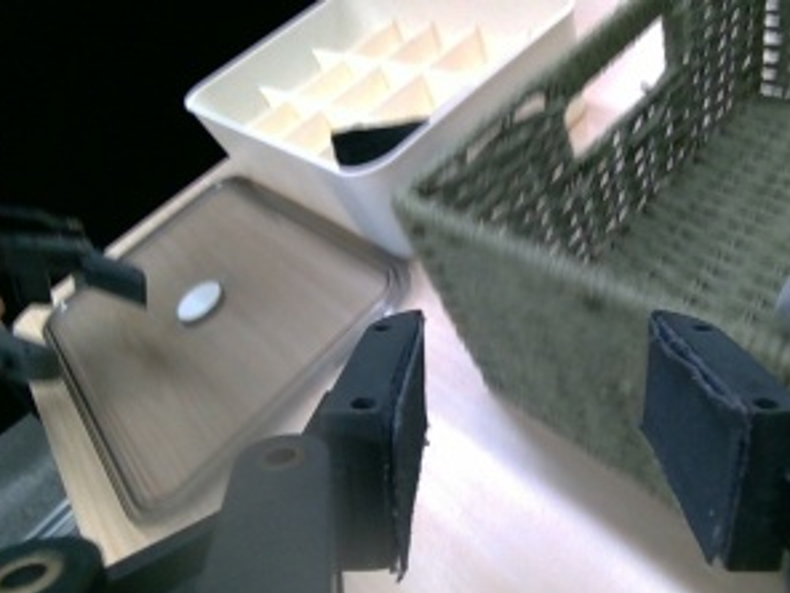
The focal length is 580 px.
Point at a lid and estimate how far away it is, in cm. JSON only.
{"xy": [188, 369], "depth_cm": 37.4}
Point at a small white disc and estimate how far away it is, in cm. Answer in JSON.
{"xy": [201, 300], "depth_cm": 41.1}
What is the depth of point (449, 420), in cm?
28.3
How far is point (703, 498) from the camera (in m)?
0.08
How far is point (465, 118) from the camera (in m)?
0.33
